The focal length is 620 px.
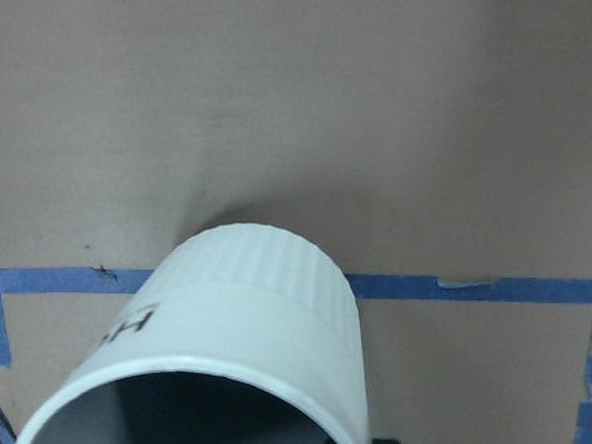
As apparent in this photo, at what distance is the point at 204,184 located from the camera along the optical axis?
23.1 centimetres

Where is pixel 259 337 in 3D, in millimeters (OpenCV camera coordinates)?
(-8, 25, 133)

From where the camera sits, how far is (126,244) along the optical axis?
23.9 cm

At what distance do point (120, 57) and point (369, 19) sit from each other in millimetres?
87

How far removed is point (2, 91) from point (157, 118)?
0.185 feet

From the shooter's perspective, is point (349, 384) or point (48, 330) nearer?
point (349, 384)

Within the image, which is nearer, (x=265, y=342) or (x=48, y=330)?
(x=265, y=342)

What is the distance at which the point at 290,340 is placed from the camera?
0.14m

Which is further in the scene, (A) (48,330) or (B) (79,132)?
(A) (48,330)

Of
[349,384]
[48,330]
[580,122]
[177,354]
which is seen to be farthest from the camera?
[48,330]

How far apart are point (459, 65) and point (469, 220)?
0.06 meters

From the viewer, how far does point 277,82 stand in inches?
8.66

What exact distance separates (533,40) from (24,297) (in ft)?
0.69

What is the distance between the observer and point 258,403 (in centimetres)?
22.4

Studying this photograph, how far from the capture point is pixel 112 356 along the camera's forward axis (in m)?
0.13

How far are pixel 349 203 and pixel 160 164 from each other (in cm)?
7.1

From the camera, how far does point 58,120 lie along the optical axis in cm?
22.9

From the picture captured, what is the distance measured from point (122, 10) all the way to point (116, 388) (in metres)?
0.13

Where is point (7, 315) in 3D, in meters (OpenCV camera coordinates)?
(-0.115, 0.038, 0.251)

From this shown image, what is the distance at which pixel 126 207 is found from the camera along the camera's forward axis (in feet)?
0.77

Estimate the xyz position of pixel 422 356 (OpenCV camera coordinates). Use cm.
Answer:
(5.0, 5.3, 24.1)

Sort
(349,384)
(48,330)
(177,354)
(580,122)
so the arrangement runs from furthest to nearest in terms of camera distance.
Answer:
(48,330)
(580,122)
(349,384)
(177,354)

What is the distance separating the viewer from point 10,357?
25.5cm
